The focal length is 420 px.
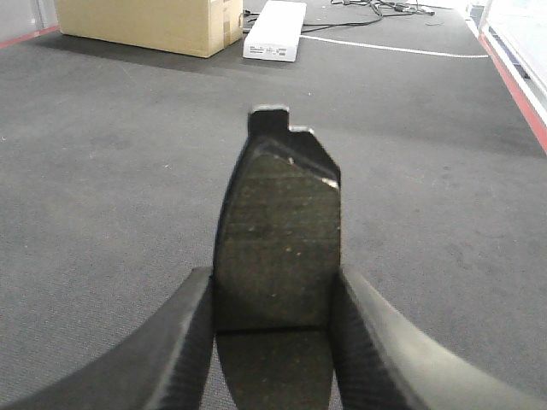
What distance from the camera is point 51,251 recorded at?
0.476m

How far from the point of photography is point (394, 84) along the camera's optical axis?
1.026 meters

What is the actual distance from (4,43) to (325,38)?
35.65 inches

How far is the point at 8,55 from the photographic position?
1.024 metres

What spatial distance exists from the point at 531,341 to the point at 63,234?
1.690 feet

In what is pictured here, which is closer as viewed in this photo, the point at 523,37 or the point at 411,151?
the point at 411,151

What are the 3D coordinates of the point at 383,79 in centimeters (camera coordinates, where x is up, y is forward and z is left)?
(28.2, 105.1, -27.4)

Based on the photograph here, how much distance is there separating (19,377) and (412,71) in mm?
1066

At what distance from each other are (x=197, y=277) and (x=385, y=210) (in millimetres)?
496

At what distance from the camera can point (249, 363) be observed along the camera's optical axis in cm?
13.0

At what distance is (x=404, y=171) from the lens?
2.223 ft

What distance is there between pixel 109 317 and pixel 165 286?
6.0 cm

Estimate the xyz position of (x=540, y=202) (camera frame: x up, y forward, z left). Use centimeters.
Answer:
(-1.5, 62.6, -39.4)

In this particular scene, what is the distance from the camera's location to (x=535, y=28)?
3.554 feet

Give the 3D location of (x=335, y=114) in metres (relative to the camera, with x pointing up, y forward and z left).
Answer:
(0.157, 0.852, -0.126)

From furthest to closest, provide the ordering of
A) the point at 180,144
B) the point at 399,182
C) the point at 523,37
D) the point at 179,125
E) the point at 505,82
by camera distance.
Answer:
1. the point at 523,37
2. the point at 505,82
3. the point at 179,125
4. the point at 180,144
5. the point at 399,182

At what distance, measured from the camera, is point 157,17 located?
1077mm

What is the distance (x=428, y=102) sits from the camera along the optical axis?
36.97 inches

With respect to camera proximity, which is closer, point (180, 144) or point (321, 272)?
point (321, 272)

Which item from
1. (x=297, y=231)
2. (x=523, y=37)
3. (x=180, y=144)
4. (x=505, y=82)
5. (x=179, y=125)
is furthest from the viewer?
(x=523, y=37)

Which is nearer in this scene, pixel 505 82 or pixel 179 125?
pixel 179 125

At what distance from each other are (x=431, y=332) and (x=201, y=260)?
0.821 ft

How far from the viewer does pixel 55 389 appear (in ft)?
0.237
